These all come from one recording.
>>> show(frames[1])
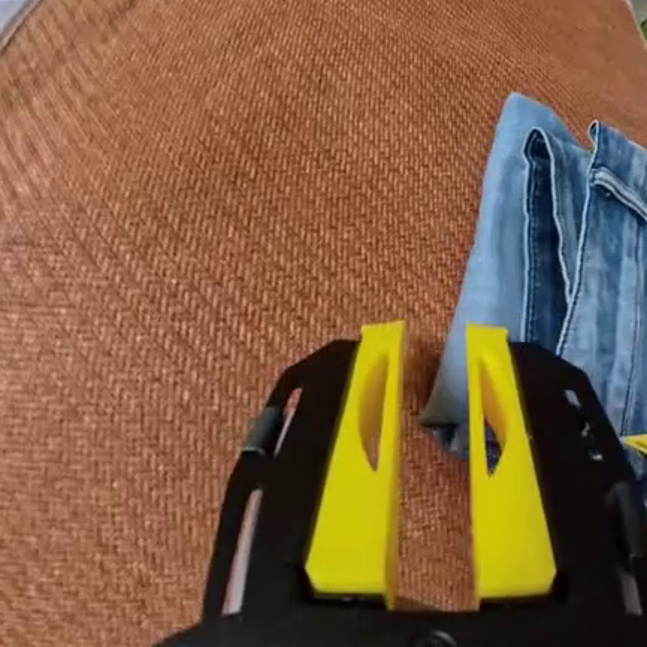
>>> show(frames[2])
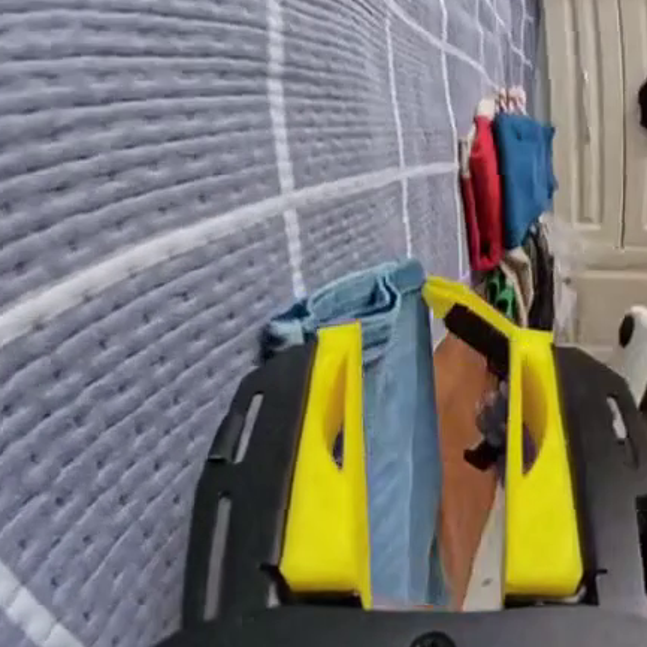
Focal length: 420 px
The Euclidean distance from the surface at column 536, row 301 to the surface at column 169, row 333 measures 35.0 inches.
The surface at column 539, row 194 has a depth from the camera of 30.1 inches.
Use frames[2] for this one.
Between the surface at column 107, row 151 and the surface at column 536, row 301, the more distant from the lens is the surface at column 536, row 301.
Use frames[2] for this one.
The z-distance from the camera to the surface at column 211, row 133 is 7.9 inches.
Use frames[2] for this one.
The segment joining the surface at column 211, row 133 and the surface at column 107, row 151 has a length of 2.4 inches.
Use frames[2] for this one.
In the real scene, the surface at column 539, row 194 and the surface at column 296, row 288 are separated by 28.1 inches, point to point.
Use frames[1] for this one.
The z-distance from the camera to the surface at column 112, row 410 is 7.6 inches.
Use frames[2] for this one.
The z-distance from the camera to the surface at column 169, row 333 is 7.5 inches.
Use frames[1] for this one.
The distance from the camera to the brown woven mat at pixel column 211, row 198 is 9.1 inches.
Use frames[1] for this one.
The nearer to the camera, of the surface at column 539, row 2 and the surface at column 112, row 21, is the surface at column 112, row 21.
